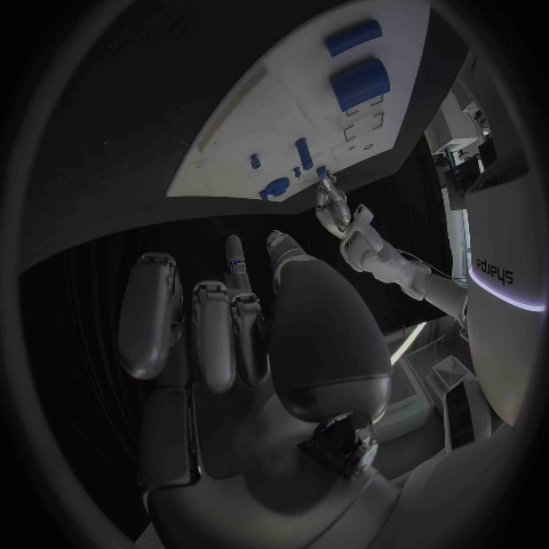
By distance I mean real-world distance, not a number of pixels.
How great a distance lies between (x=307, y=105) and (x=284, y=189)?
21.4 centimetres

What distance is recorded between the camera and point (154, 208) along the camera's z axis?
22.5 centimetres

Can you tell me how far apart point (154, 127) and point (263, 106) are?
11.3 centimetres

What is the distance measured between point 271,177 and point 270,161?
7.6 centimetres

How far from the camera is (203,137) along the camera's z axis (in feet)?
0.46

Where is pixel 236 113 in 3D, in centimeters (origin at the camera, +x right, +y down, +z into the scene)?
(-3.3, -12.4, 11.5)

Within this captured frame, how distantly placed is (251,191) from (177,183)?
0.589 ft

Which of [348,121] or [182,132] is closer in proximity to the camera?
[182,132]

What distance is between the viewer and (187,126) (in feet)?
0.40

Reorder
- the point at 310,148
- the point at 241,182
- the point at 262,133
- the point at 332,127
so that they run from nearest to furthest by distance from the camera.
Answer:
the point at 262,133, the point at 332,127, the point at 310,148, the point at 241,182

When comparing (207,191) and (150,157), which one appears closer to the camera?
(150,157)

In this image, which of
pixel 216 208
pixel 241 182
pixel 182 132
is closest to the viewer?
pixel 182 132

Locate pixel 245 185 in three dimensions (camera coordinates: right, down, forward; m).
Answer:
(-0.054, -0.149, 0.303)

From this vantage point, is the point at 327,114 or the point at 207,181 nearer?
the point at 327,114

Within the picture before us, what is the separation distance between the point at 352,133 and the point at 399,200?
135.7 centimetres

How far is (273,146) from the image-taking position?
191mm

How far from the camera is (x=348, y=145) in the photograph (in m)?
0.24

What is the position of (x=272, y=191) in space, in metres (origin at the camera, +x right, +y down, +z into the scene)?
(0.005, -0.161, 0.355)

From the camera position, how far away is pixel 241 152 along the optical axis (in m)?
0.18

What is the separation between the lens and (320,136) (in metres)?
0.21

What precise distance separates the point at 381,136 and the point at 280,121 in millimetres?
255

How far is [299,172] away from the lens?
0.30 metres

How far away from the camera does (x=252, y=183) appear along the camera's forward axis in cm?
30.6
